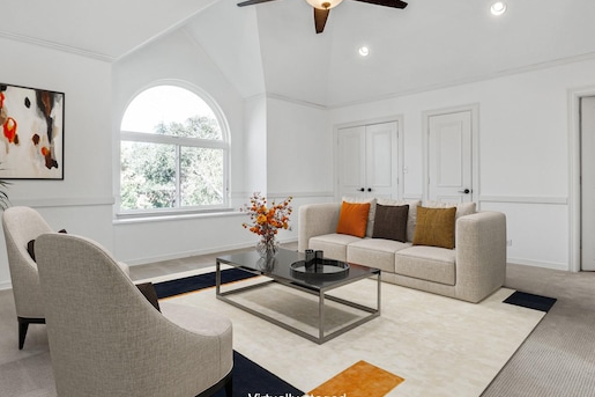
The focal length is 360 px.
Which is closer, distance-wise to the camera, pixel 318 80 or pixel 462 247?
pixel 462 247

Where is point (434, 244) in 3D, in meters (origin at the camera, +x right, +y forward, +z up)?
(1.42, 3.69, -0.47)

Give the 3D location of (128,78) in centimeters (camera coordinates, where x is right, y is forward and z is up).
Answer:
(-240, 498, 172)

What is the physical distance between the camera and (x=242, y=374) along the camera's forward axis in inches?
82.3

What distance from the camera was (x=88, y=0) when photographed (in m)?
3.63

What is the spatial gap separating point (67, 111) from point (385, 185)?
15.9ft

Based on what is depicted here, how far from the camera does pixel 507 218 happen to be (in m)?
4.92

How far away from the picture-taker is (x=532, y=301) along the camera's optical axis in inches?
129

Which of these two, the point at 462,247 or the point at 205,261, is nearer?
the point at 462,247

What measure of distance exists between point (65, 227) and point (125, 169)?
1.28m

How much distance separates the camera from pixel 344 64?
19.9ft

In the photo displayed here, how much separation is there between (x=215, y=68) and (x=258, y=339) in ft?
15.9

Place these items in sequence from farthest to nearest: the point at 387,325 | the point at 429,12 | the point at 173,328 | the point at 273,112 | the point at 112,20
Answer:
1. the point at 273,112
2. the point at 429,12
3. the point at 112,20
4. the point at 387,325
5. the point at 173,328

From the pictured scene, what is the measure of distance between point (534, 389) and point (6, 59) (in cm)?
520

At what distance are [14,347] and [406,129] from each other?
5535 mm

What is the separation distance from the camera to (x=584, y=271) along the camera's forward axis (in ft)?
14.6

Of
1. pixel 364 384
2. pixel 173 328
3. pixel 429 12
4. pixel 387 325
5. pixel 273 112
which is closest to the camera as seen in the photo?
pixel 173 328

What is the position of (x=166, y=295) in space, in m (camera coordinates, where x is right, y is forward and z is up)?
(-1.26, 3.49, -0.93)

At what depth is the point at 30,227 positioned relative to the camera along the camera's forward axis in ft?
8.52

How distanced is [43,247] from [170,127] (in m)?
4.50

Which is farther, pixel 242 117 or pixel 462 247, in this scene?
pixel 242 117

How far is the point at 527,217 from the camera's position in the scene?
4738 millimetres

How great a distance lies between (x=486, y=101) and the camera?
16.5ft
